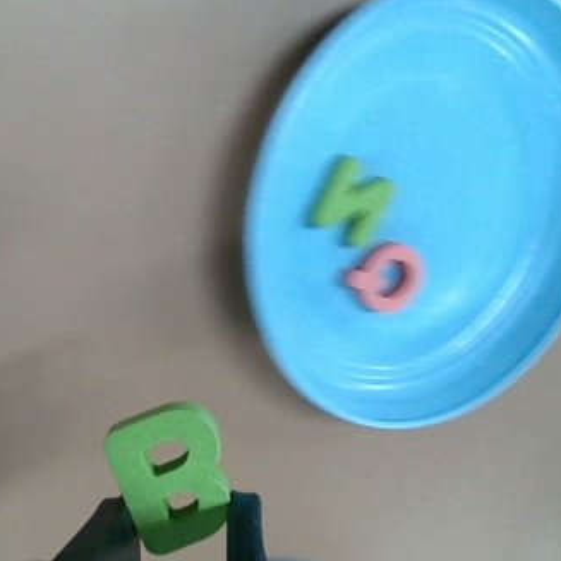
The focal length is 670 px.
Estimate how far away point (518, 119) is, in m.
0.31
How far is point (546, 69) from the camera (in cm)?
29.7
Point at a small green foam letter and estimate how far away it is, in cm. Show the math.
Location: (167, 525)
Edges: (149, 410), (201, 539)
Span in pixels = √((201 - 149)² + (539 - 410)²) = 139 px
True span ≈ 3.2 cm
Distance from the camera = focal length · true span / span in pixels = 670 · 3.2 / 139 = 15.4 cm
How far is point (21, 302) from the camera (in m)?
0.24
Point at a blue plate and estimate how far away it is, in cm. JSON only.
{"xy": [460, 90], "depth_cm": 28.9}
